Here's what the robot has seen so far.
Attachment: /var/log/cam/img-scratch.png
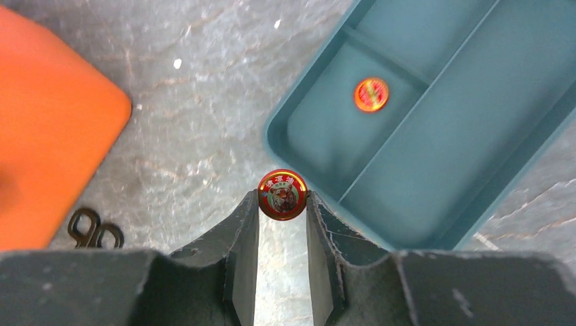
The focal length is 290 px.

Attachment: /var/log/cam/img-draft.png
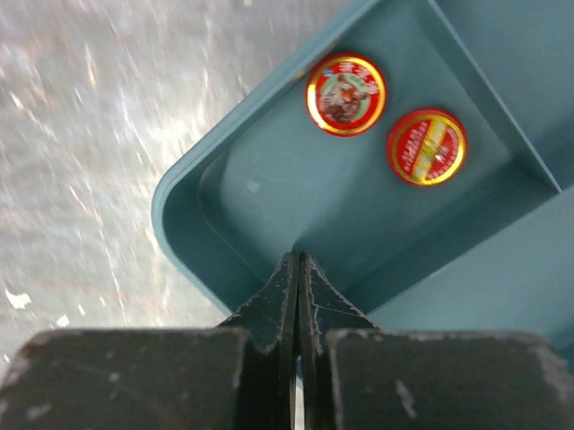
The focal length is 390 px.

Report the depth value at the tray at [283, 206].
14.6 centimeters

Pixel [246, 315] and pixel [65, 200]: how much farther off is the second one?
7.4 centimeters

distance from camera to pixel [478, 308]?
15.3 centimeters

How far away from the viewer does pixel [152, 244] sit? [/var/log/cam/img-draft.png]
16.2 centimeters

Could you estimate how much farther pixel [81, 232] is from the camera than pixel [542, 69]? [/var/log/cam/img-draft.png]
4.5 centimeters

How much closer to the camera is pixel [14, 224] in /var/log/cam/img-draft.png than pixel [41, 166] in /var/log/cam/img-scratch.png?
5.8 centimeters

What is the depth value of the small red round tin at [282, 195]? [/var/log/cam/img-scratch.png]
14.8 centimeters

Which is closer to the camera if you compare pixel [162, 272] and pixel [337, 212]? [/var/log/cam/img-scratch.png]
pixel [162, 272]

